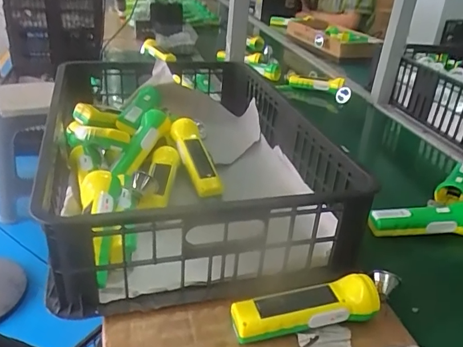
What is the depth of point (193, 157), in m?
0.704
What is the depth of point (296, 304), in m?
0.469
